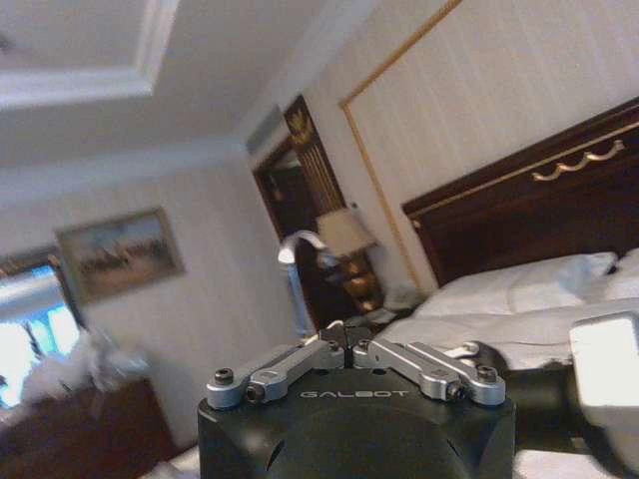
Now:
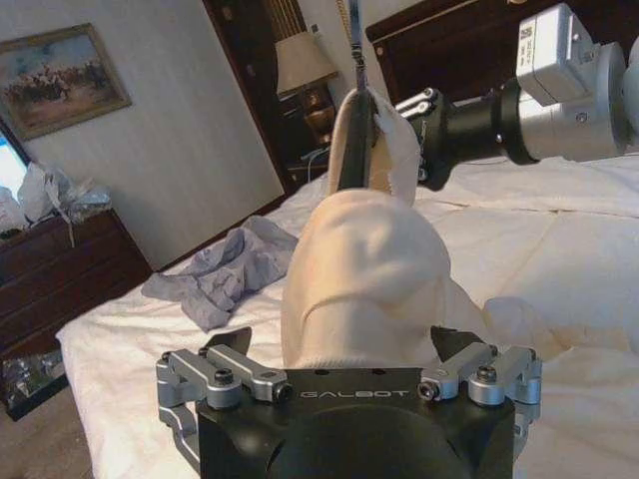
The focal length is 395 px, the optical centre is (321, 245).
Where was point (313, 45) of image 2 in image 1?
[352, 219]
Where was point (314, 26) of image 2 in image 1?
[353, 203]
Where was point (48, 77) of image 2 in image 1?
[116, 251]
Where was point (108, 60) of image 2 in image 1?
[171, 236]
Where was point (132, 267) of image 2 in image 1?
[156, 443]
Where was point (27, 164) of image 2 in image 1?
[80, 329]
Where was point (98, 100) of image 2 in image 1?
[156, 270]
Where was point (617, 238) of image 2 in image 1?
out of view
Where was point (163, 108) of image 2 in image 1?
[213, 276]
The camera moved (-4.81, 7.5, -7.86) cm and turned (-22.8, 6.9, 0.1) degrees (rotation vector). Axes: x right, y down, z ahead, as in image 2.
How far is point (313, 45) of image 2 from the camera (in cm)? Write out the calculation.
Same point in image 1: (352, 219)
Lens distortion: small
With the camera's turn undone = (352, 219) rotated by (22.8, -6.9, -0.1) degrees = (304, 48)
Disparity in x = 304 − 313 = -9 px, too small to triangulate
Depth by eye ≈ 248.7 cm
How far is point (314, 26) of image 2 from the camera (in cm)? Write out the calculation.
Same point in image 1: (353, 203)
Lens distortion: small
With the camera's turn undone = (353, 203) rotated by (22.8, -6.9, -0.1) degrees = (306, 27)
Disparity in x = 306 − 314 = -8 px, too small to triangulate
Depth by eye ≈ 264.7 cm
